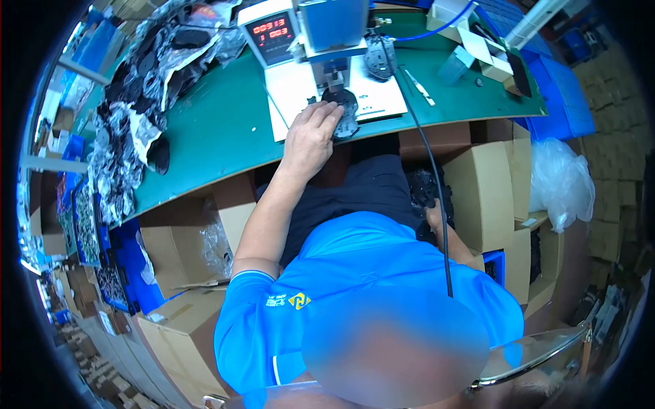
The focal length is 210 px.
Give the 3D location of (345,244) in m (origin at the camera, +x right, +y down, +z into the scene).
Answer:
(0.010, 0.078, 0.382)

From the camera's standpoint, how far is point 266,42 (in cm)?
32.9

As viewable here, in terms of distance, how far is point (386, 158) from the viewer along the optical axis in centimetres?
67.1

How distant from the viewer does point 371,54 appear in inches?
15.07

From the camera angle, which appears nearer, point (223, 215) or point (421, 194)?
point (223, 215)

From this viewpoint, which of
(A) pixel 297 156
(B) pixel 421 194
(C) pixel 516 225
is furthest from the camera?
(B) pixel 421 194

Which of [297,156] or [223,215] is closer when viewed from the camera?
[297,156]

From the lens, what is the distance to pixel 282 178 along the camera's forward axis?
373 mm

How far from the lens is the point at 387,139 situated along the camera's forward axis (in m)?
0.671

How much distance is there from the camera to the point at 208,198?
3.784 ft

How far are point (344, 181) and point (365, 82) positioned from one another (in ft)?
0.948

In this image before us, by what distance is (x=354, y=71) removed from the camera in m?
0.416

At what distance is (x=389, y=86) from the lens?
1.397 ft

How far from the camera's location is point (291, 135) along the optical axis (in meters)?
0.360

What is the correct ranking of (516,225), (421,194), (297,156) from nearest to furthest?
(297,156) → (516,225) → (421,194)

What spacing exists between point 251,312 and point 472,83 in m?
0.737

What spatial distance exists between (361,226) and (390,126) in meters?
0.232

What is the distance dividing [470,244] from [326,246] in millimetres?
827

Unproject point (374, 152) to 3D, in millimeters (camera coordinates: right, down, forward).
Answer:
(113, -163, 668)

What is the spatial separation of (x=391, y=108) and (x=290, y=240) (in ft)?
1.404

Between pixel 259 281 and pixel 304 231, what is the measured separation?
0.254 metres

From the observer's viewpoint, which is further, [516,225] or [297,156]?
[516,225]

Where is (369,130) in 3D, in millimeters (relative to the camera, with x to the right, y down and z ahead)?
(66, -160, 450)
